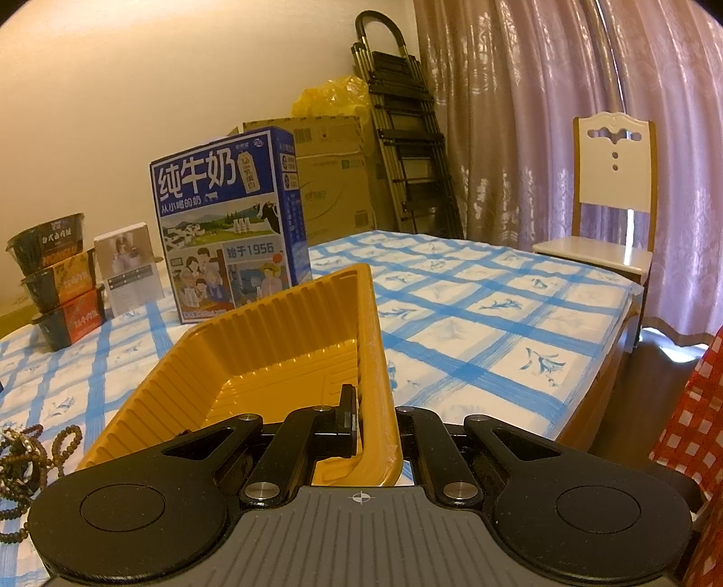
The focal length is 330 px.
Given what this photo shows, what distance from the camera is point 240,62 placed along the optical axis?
1.100 m

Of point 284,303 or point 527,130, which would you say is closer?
point 284,303

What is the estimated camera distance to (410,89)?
154.2 centimetres

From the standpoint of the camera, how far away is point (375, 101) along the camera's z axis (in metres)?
1.397

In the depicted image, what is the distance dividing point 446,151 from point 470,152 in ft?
0.593

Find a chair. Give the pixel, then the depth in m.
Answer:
(614, 187), 0.967 m

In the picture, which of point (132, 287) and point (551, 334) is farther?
point (132, 287)

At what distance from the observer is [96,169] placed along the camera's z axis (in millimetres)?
890

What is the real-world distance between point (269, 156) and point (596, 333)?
0.472 metres

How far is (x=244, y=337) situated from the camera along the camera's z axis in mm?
315

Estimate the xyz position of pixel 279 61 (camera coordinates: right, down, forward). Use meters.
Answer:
(-0.372, -1.145, 1.198)

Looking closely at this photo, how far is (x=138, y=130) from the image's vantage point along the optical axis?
3.122 feet

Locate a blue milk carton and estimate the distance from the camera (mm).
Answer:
(231, 225), 450 mm

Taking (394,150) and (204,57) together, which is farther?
(394,150)

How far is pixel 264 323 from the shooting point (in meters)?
0.316

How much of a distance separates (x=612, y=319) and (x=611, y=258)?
679 mm

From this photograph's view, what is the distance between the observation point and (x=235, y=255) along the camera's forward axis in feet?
1.530

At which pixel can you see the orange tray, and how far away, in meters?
(271, 343), 0.319 meters

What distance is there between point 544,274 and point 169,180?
648 mm

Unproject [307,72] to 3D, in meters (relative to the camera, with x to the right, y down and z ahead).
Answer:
(-0.250, -1.128, 1.290)
